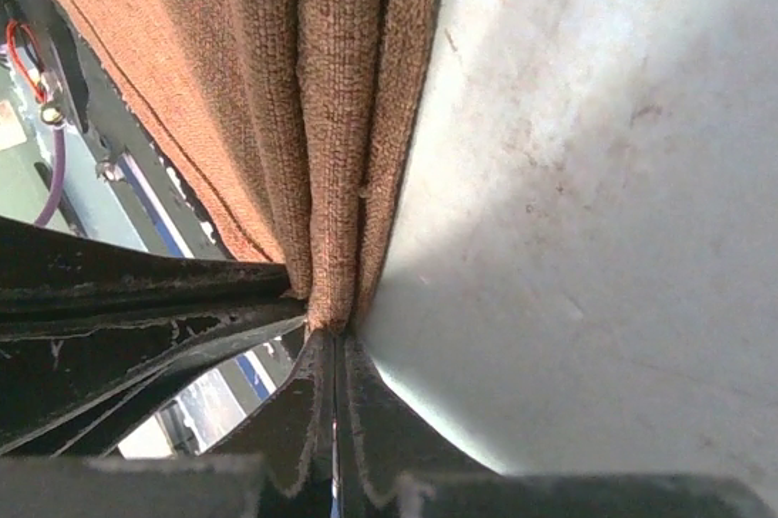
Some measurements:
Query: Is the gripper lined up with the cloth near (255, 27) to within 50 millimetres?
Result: No.
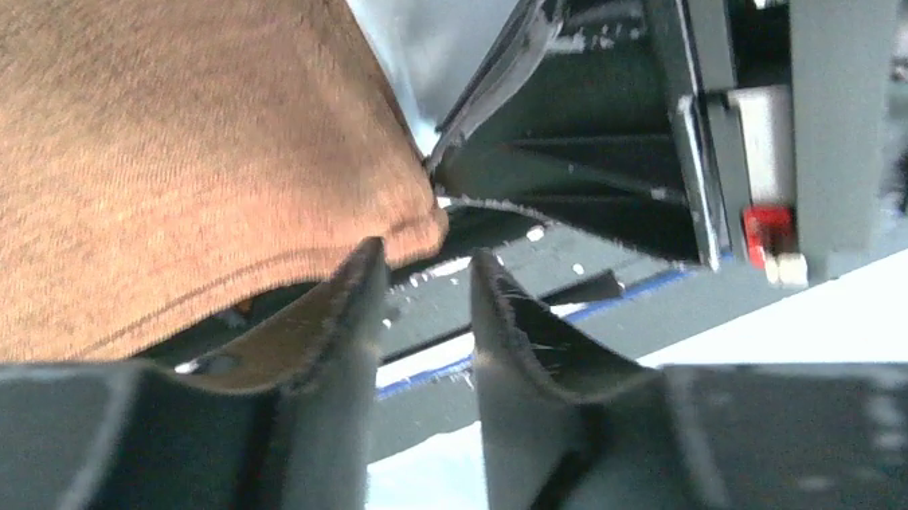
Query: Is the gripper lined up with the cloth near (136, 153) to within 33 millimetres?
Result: No.
